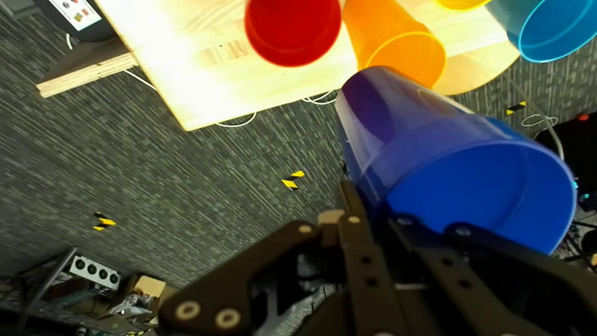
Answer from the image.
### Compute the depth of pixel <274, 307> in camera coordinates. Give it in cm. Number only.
10.3

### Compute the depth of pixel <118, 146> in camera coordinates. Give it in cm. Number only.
187.0

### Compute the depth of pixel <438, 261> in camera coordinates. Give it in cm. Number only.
9.6

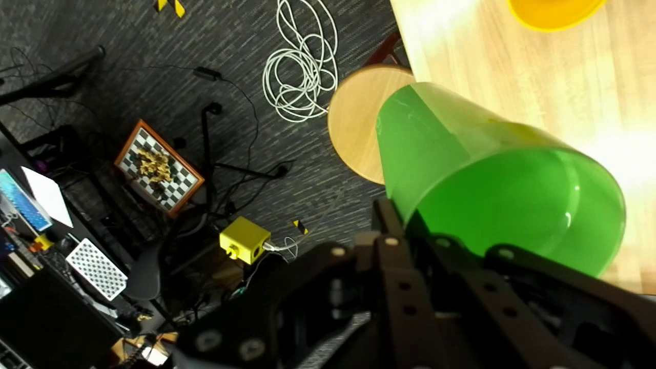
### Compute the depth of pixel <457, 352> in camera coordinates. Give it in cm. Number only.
8.3

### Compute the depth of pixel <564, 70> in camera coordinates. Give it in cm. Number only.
48.4

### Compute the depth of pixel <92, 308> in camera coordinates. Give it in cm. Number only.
213.8

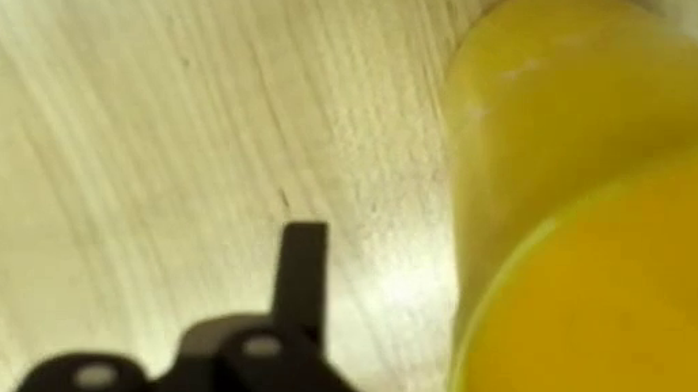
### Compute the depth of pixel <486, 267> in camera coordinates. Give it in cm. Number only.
13.8

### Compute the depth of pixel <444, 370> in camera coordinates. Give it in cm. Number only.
30.2

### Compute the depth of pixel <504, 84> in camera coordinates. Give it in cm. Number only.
19.4

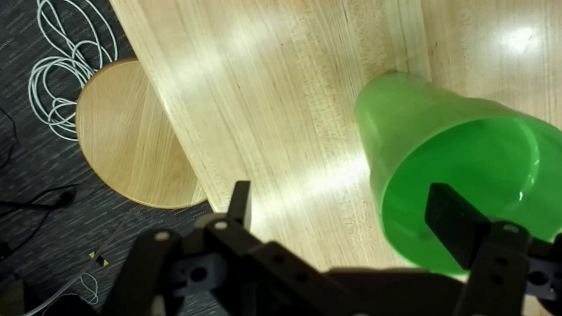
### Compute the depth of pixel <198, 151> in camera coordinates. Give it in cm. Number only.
32.0

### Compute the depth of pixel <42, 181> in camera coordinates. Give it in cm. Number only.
152.6

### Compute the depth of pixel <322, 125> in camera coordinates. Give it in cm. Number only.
30.0

